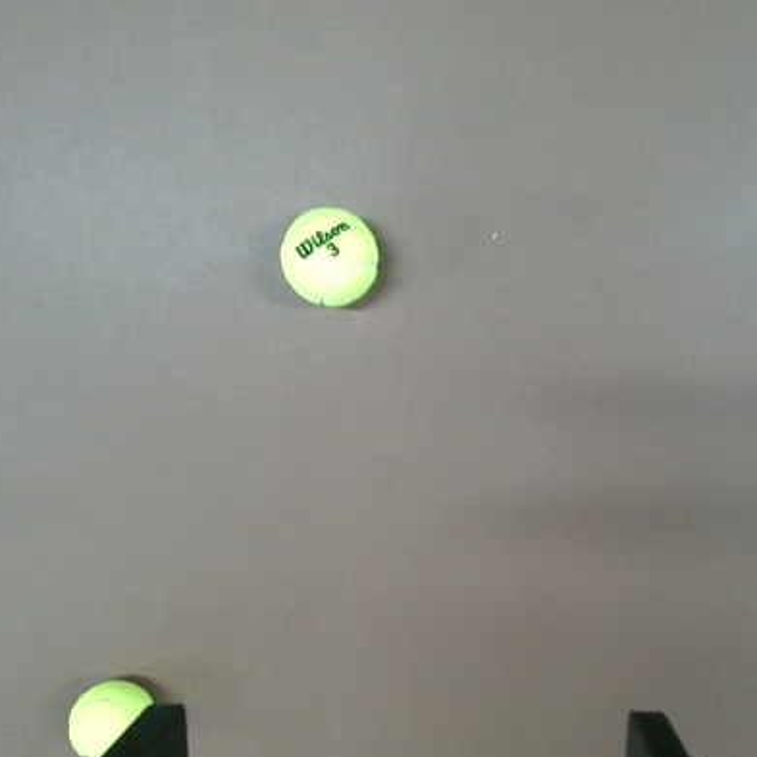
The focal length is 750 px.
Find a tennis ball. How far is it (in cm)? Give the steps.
Pixel: (330, 255)
Edges: (330, 208), (330, 305)
Size in pixels = 305 - 208 = 97 px
Physical size: about 6.5 cm
Distance from the camera = focal length * physical size / size in pixels = 750 * 6.5 / 97 = 50.3 cm
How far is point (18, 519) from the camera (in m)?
0.61
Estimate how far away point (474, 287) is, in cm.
57.6
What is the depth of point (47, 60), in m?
0.53
